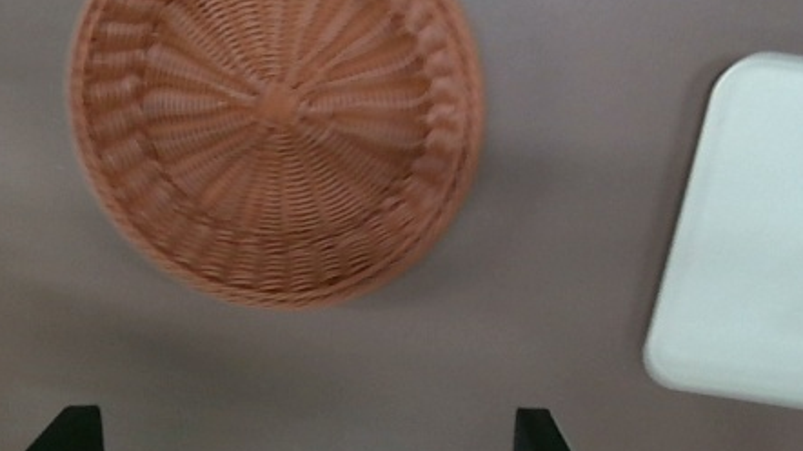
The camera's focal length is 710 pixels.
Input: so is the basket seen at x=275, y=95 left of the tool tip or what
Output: yep
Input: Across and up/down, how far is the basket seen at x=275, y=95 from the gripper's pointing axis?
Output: You'd move 5.4 centimetres to the left and 6.3 centimetres up.
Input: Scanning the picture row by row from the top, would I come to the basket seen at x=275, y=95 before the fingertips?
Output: Yep.
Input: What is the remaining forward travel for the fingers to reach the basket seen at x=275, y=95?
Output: Around 38.2 centimetres to go.
